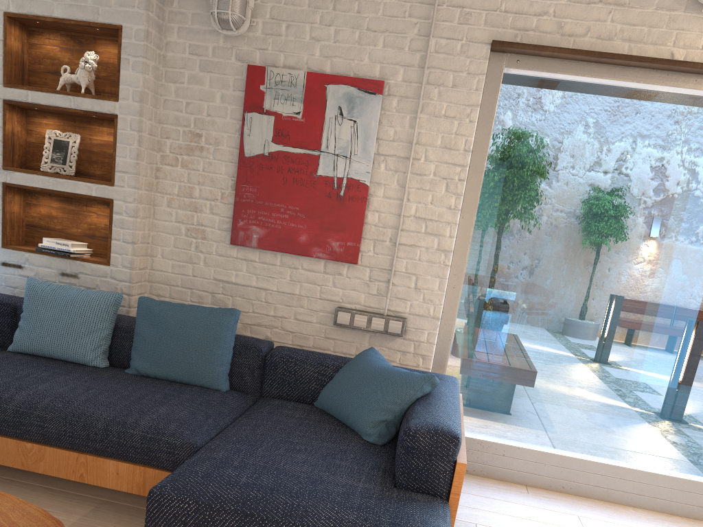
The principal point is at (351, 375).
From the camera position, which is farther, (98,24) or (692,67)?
(98,24)

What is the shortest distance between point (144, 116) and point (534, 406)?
270 centimetres

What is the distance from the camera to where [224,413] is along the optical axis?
277 cm

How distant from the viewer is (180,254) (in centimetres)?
352

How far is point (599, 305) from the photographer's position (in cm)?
329

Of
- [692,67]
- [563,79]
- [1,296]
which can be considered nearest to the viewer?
[692,67]

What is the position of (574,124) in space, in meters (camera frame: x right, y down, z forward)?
(1.16, -1.31, 3.12)

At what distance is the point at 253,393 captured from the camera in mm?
3152

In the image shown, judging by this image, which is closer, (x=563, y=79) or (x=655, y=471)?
(x=563, y=79)

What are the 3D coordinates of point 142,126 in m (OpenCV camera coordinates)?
(-1.13, -1.34, 3.23)

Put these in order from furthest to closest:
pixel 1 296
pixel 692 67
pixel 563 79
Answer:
pixel 1 296, pixel 563 79, pixel 692 67

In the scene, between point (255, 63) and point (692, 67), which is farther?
point (255, 63)

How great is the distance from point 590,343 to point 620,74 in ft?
4.50

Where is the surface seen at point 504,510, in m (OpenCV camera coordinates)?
(0.80, 0.71, 3.13)

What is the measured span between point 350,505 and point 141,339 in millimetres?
1595

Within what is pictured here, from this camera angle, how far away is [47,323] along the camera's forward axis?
3055mm

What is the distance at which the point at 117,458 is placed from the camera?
246 centimetres

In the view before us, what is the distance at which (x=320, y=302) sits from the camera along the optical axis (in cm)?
344

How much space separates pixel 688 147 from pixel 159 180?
9.36 feet

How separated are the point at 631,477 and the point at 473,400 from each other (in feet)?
3.23

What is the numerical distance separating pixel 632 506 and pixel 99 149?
3.70 m

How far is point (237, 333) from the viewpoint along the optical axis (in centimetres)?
356

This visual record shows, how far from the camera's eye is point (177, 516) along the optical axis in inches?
76.5
